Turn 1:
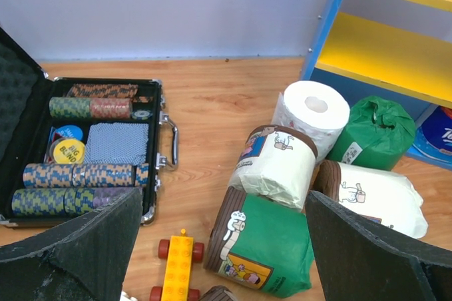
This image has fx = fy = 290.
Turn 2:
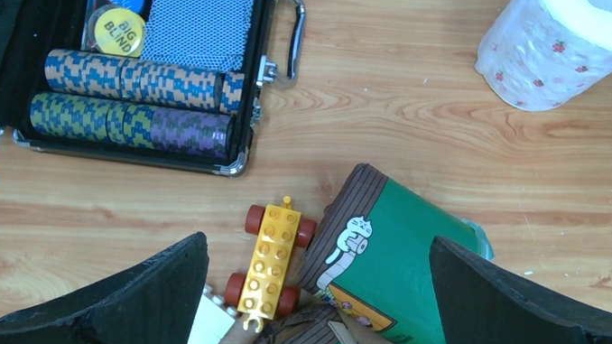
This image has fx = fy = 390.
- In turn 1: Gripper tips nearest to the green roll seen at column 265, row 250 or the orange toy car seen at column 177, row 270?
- The green roll.
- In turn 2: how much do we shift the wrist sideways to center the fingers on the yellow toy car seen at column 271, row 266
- Left 43 millimetres.
